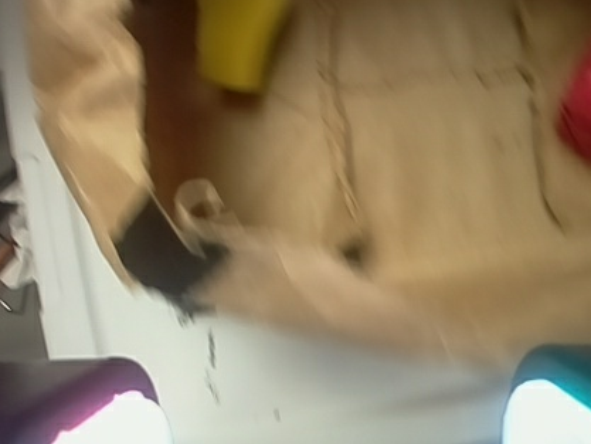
lens-to-point at (172, 387) distance:
25 centimeters.
the point at (441, 395) camera distance:
23 centimeters.
the sponge at (238, 19) camera distance:
24 centimeters.
range to the point at (503, 74):
24 centimeters.
the point at (488, 275) depth:
23 centimeters.
the sponge at (238, 19) / the point at (41, 270) distance:
18 centimeters.
